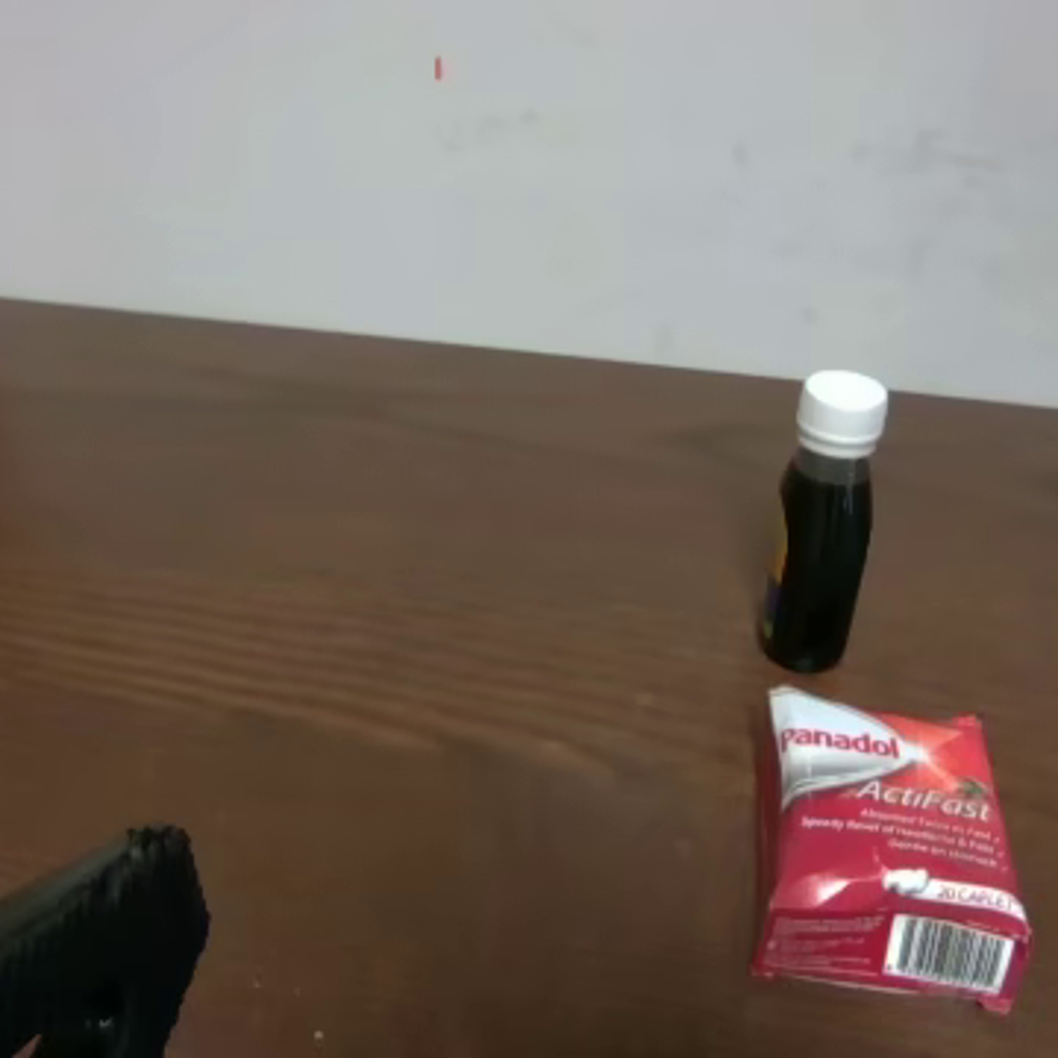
### Would making a life-size cutout of the white cap located at (841, 398) as large as the packet located at (894, 897) really is require scaling it down?
A) yes
B) no
B

### If this image were split down the middle into two tiles, which tile would hold the white cap located at (841, 398), left or right?
A) left
B) right
B

### If you read the photo like a line of Hebrew text, does the bottle located at (815, 574) come before or after the middle?
A) before
B) after
A

### Turn the image a quarter turn anticlockwise: which of the packet located at (894, 897) or the white cap located at (841, 398) is then nearer the left-hand edge?
A) the white cap
B) the packet
A

### Which of the packet located at (894, 897) or the bottle located at (815, 574) sits with a smaller gap to the image's lower border?
A) the bottle
B) the packet
B

